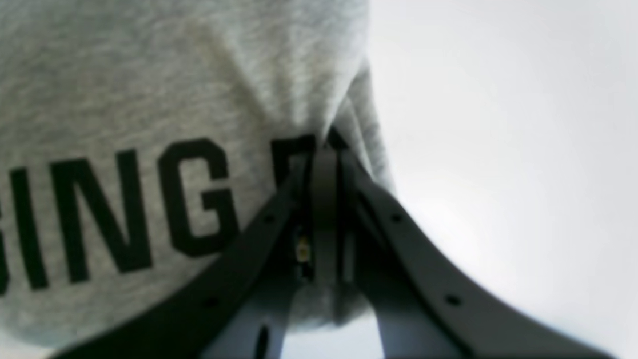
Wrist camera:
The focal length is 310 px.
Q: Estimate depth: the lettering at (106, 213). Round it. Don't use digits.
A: eleven centimetres
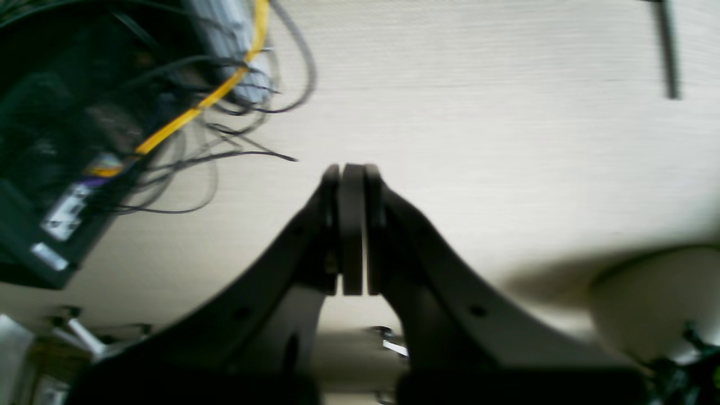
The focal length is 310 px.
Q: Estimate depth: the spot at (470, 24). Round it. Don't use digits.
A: twenty-seven centimetres
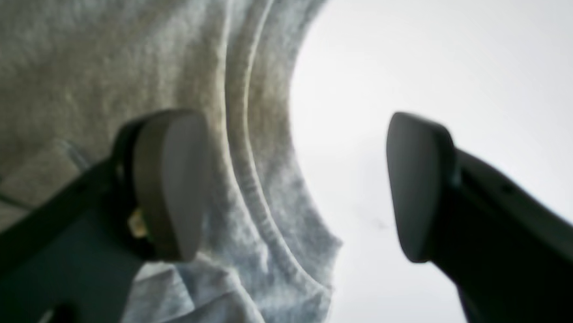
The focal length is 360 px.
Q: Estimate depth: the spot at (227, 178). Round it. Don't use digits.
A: seventeen centimetres
